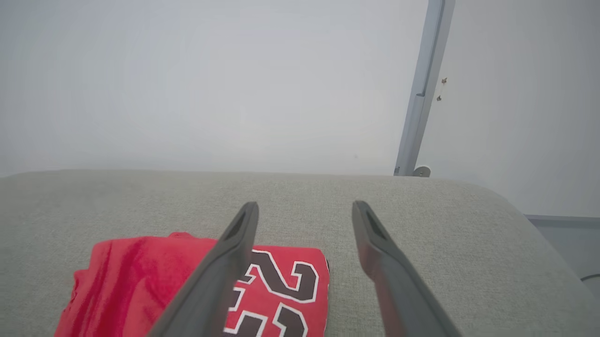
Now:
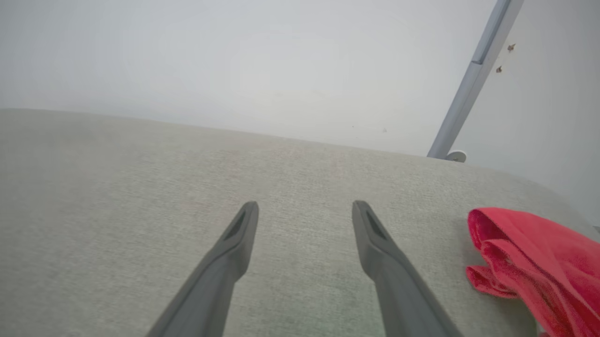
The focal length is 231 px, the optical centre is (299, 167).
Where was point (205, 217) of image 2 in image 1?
[215, 237]
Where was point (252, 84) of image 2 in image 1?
[244, 130]
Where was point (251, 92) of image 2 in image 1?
[244, 137]
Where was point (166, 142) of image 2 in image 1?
[179, 186]
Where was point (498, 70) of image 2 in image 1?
[438, 99]
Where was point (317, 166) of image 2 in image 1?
[296, 192]
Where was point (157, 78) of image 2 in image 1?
[165, 133]
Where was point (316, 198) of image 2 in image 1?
[295, 216]
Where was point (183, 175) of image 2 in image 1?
[196, 210]
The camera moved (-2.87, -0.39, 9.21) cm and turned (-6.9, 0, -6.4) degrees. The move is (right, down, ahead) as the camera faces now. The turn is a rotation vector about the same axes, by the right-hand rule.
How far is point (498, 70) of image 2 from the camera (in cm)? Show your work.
Match in image 1: (438, 99)
Lens distortion: too large to triangulate
Depth by eye ≈ 40.4 cm
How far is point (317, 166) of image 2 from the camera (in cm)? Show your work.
Match in image 1: (296, 192)
Lens distortion: small
With the camera's turn undone = (296, 192) rotated by (6.9, 0, 6.4) degrees = (295, 164)
Shift in x = 295 − 317 = -22 px
Pixels from centre = 295 − 299 = -4 px
Depth = (focal length × move right − pixels from centre × move ahead) ÷ shift = (231 × (-2.87) − (-4) × 9.21) ÷ (-22) = (-662.97 − (-36.84)) ÷ (-22) = -626.13 ÷ (-22) = 28.5 cm
